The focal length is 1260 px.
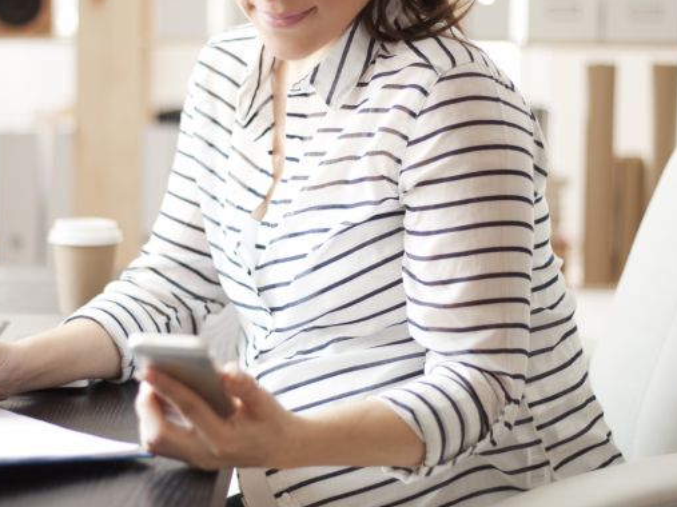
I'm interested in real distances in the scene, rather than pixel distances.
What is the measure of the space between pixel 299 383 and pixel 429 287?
16 centimetres

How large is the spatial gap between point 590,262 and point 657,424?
1.75 m

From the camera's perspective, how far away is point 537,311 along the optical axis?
3.68 ft

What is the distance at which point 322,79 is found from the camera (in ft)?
3.76

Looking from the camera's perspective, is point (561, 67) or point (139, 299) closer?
point (139, 299)

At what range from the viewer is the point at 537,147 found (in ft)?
3.68

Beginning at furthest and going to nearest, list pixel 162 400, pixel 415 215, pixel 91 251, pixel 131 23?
pixel 131 23 > pixel 91 251 > pixel 415 215 > pixel 162 400

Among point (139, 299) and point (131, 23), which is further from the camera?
point (131, 23)

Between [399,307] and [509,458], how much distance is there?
16cm

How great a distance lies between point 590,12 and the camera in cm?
290

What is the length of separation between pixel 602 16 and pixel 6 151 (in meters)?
1.39

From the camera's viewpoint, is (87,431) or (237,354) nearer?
(87,431)

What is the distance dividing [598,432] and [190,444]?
45 centimetres

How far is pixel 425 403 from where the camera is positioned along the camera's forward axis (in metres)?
0.96

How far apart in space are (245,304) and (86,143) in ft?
5.38

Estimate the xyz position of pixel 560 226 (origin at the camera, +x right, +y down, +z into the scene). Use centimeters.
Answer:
(58, -7, 333)

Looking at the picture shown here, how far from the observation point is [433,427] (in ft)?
3.14

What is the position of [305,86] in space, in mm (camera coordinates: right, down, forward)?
(-31, -156, 1168)

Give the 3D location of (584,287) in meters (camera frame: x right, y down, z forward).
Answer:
(0.58, 0.08, 3.05)

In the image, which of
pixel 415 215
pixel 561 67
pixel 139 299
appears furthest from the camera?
pixel 561 67

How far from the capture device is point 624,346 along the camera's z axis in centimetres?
142

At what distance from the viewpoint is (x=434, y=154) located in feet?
3.38

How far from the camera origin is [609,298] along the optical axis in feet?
9.87
